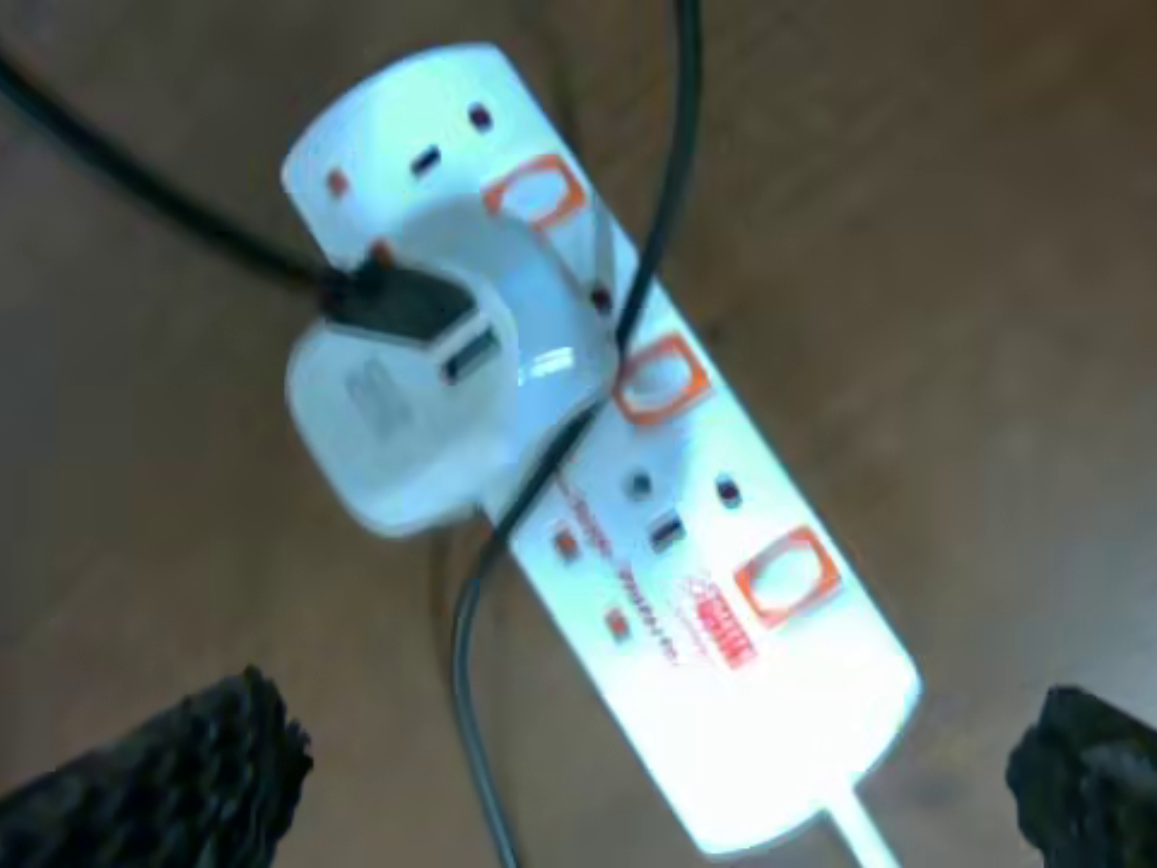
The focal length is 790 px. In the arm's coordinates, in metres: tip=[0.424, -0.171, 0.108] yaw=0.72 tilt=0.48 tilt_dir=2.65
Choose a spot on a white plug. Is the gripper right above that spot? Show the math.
White plug: pixel (420, 399)
Where the gripper would land: (736, 587)
Offset right in the image ≈ -0.062 m
Offset up in the image ≈ 0.042 m
Image right, in the arm's axes = (cos(yaw), sin(yaw)) = (cos(0.72), sin(0.72)) = (0.752, 0.659)
Image up, in the arm's axes = (-sin(yaw), cos(yaw)) = (-0.659, 0.752)
Move = offset right * image right + offset up * image up = -0.062 * (0.752, 0.659) + 0.042 * (-0.659, 0.752) = (-0.074, -0.009) m
Target = tip + move = (0.424, -0.171) + (-0.074, -0.009) = (0.350, -0.180) m
Distance to move = sqrt((-0.074)^2 + (-0.009)^2) = 0.075 m
Lined up (within 0.02 m)? 0.075 >= 0.02, so no
